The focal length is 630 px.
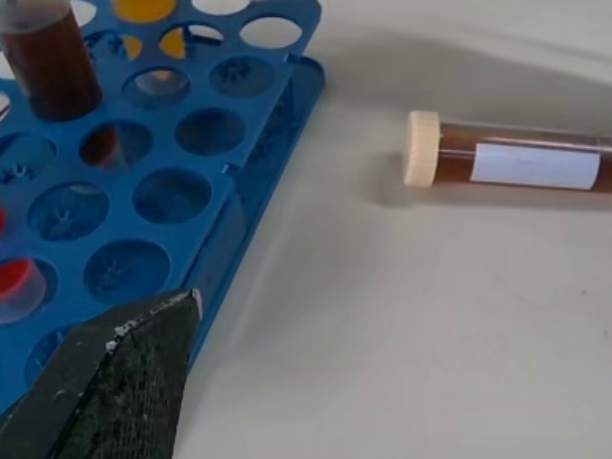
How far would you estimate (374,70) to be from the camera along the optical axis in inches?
13.57

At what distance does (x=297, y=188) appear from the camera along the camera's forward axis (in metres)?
0.293

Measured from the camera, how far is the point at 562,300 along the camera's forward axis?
25.0 centimetres

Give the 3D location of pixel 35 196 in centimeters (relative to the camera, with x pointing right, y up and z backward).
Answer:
(-9.8, 1.2, -23.6)

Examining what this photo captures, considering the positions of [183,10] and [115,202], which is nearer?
[115,202]

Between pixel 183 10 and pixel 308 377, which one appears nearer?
pixel 308 377

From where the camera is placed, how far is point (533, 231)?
0.274 meters

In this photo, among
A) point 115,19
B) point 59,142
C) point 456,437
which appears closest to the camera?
point 456,437

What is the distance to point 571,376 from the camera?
22.8 centimetres

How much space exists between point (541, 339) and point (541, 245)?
49 mm

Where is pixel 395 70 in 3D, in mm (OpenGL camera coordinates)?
(49, 87, -344)

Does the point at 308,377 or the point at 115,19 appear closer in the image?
the point at 308,377

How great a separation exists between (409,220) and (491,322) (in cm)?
6.1

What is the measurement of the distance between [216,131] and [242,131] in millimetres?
11

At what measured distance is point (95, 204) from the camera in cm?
24.3

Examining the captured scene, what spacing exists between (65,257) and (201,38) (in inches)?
5.42

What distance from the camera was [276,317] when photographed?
9.81 inches

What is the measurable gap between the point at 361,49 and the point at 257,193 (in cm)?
12.2

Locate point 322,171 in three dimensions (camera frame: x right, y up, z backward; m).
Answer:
(0.008, 0.028, -0.300)

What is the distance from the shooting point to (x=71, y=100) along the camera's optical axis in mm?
254

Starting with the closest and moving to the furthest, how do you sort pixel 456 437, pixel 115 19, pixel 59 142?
1. pixel 456 437
2. pixel 59 142
3. pixel 115 19

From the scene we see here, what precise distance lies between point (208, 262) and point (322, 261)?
0.182 ft

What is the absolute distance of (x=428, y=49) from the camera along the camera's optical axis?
1.167 feet
